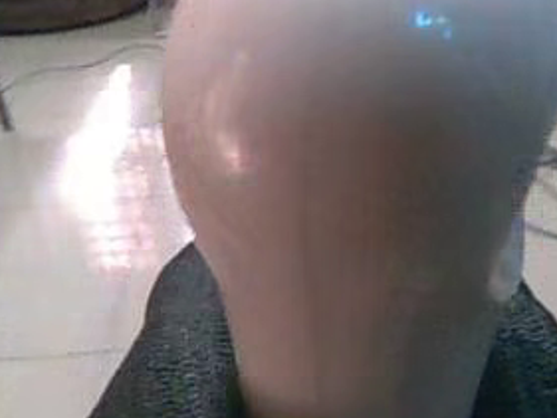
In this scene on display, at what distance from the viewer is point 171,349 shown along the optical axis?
0.070 meters

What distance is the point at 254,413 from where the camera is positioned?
65 millimetres

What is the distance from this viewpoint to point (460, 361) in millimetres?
62

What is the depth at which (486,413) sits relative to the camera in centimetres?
7.1

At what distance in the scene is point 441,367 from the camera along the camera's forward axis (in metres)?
0.061

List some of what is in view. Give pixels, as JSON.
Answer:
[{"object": "rounded pink handle", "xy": [367, 141]}]
